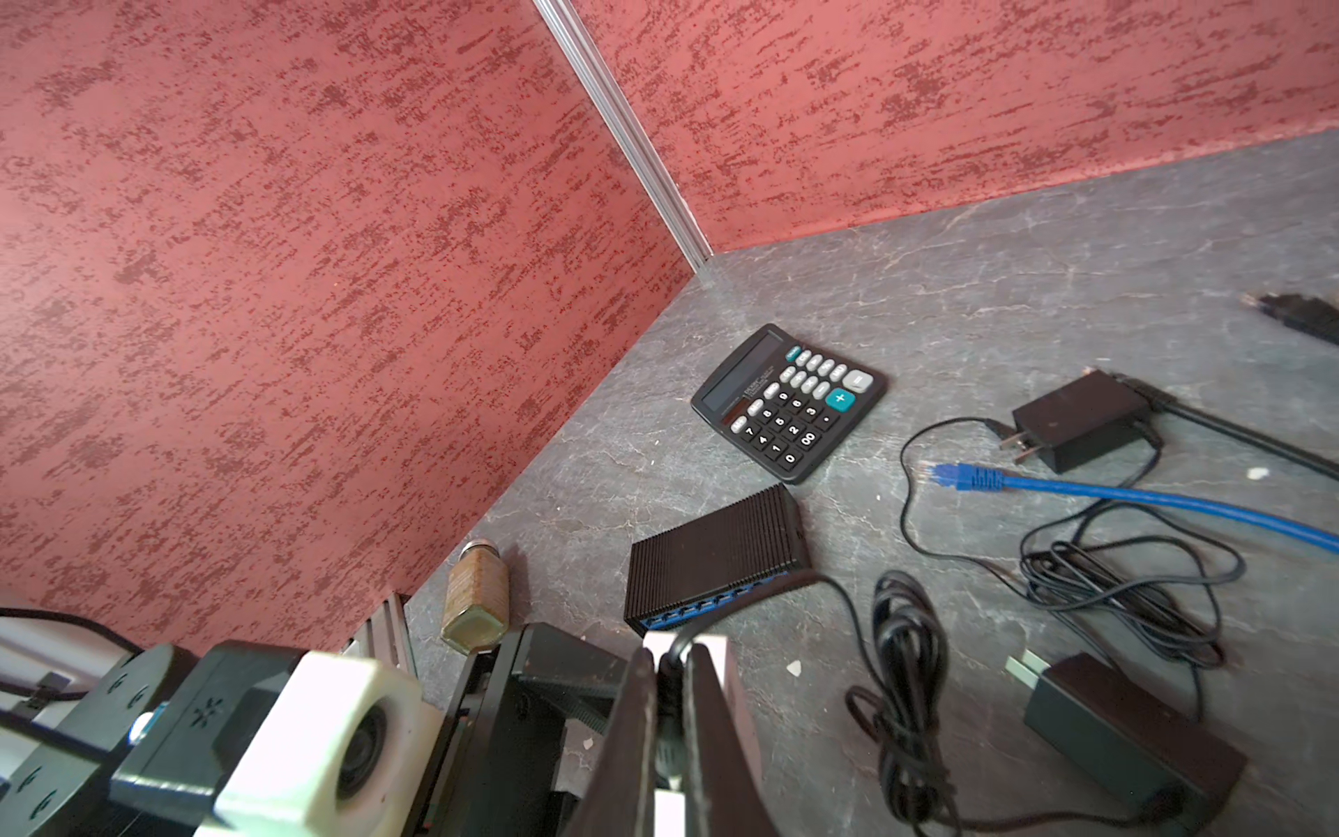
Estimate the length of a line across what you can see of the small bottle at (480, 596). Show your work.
Real span: about 5.9 cm
Edges: (447, 593), (508, 600)
Span in pixels = sqrt((508 - 447)^2 + (600 - 593)^2) = 61 px
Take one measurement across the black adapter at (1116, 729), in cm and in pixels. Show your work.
Real span: about 3.7 cm
Edges: (1087, 774), (1144, 689)
Span in pixels = sqrt((1144 - 1087)^2 + (774 - 689)^2) = 102 px
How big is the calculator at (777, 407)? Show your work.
Real span: about 11.7 cm
Edges: (742, 450), (825, 350)
Span in pixels = sqrt((825 - 742)^2 + (450 - 350)^2) = 130 px
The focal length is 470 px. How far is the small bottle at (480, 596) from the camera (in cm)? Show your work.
Distance = focal length * real span / span in pixels = 470 * 5.9 / 61 = 45.5 cm
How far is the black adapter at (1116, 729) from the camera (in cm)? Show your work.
Distance = focal length * real span / span in pixels = 470 * 3.7 / 102 = 17.0 cm
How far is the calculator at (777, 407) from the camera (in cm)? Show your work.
Distance = focal length * real span / span in pixels = 470 * 11.7 / 130 = 42.3 cm
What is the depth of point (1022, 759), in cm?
20.4
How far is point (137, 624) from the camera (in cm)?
53.7
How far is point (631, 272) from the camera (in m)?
0.838
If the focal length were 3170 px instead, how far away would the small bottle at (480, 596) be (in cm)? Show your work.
Distance = focal length * real span / span in pixels = 3170 * 5.9 / 61 = 306.6 cm
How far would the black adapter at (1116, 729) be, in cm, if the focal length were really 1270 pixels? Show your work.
Distance = focal length * real span / span in pixels = 1270 * 3.7 / 102 = 46.1 cm
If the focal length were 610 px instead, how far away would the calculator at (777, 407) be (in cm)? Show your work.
Distance = focal length * real span / span in pixels = 610 * 11.7 / 130 = 54.9 cm
